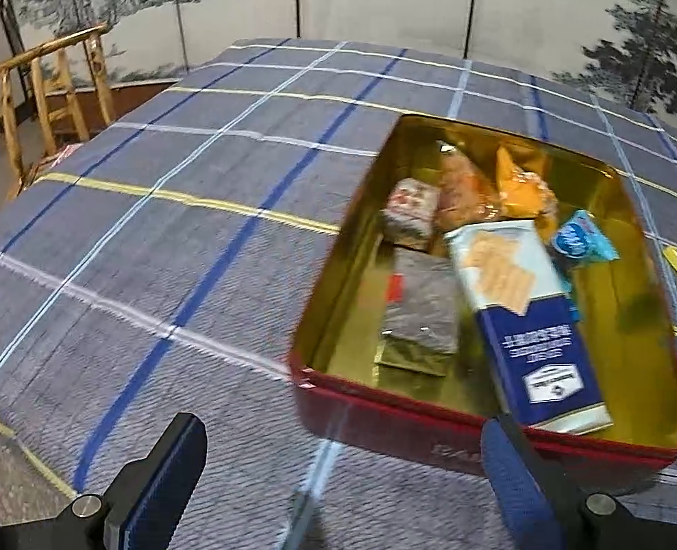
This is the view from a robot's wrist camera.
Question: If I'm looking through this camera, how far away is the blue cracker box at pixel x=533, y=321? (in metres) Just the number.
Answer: 0.186

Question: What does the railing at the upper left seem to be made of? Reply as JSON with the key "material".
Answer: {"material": "wood"}

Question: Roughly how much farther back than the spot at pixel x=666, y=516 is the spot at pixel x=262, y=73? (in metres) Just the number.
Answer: 0.383

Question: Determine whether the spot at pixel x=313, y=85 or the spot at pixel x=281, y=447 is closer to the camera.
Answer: spot at pixel x=281, y=447

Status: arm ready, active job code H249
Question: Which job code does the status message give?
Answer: The active job code is H249.

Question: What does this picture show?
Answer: A robot gripper is above a table with a plaid cloth, where an open tin with a gold-coloured inside holds several packaged snacks.

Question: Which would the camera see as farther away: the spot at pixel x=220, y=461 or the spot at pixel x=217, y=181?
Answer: spot at pixel x=217, y=181

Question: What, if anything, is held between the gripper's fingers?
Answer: The gripper isn't holding anything.

